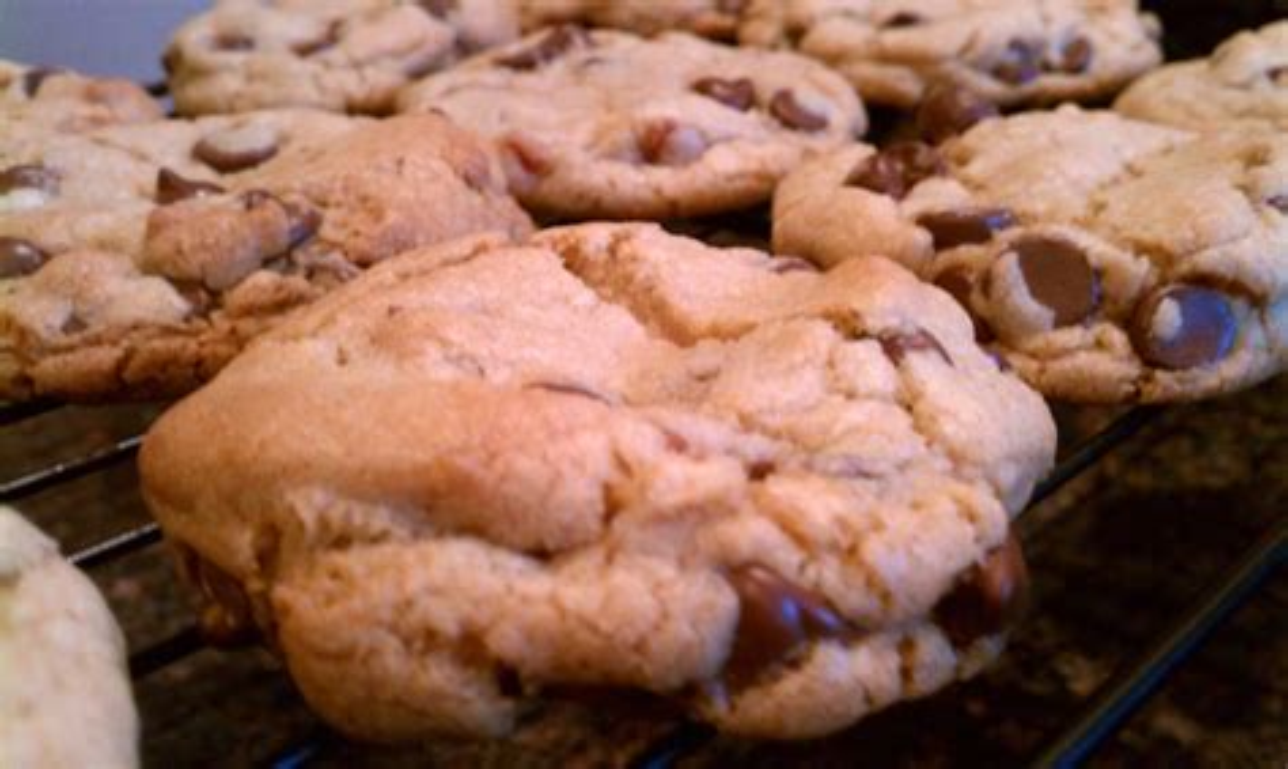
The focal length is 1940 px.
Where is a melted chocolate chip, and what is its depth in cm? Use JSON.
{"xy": [775, 620], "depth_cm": 15.5}
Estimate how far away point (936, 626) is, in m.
0.163
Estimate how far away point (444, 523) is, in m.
0.160
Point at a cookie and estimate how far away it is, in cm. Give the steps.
Position in the image: (607, 485)
Endpoints: (150, 493), (1047, 468)
Span in pixels = sqrt((1047 - 150)^2 + (493 - 468)^2) = 897 px
Real span ≈ 7.5 cm
Distance from the camera = focal length * real span / span in pixels = 1940 * 7.5 / 897 = 16.2 cm
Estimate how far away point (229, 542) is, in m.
0.167
